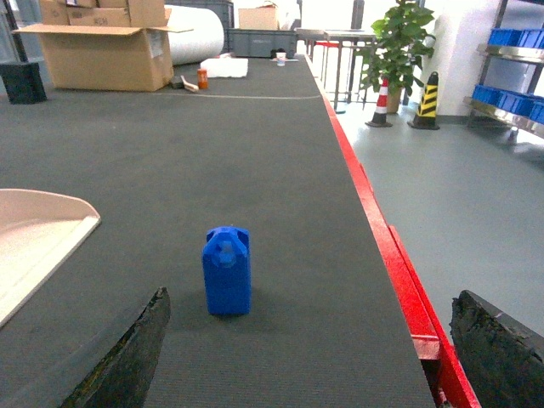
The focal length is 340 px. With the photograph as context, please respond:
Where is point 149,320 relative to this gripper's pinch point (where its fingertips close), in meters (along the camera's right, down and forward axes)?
(-0.041, 0.004, -0.018)

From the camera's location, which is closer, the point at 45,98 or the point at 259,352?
the point at 259,352

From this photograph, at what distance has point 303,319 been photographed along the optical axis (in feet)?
1.197

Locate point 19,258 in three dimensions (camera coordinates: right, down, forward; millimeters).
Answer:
(-340, 61, 445)

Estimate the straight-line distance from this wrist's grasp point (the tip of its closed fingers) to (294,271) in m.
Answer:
0.339

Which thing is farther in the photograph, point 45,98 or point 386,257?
point 45,98

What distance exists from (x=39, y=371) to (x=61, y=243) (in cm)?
20.9

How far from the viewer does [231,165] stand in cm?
77.2

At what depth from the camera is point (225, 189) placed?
2.147 ft

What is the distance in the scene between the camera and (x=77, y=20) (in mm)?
1377

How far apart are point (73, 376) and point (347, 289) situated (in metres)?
0.368

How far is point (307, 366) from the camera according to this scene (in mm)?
315

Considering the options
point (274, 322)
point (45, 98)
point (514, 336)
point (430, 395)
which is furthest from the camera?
point (45, 98)

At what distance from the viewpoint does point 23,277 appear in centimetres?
41.3

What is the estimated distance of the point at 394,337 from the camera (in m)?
0.346

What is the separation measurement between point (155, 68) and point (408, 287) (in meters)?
1.450

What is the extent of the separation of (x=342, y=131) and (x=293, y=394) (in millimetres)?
848

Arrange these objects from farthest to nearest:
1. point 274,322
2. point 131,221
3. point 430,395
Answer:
point 131,221
point 274,322
point 430,395

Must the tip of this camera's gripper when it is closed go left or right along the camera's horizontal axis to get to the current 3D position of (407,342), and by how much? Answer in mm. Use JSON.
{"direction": "right", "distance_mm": 121}

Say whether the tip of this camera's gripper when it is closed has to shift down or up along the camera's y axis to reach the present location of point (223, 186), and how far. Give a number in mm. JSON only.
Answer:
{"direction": "up", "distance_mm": 74}

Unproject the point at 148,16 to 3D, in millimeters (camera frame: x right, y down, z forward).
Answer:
(-529, -801, 1374)

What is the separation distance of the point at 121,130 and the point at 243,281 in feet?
2.700

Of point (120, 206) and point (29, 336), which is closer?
point (29, 336)

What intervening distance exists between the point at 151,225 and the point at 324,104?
983mm

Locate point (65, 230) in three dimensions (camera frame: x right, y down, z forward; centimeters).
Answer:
(-31.7, 2.7, 50.2)

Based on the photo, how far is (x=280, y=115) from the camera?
3.788ft

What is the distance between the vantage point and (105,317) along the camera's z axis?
1.193 feet
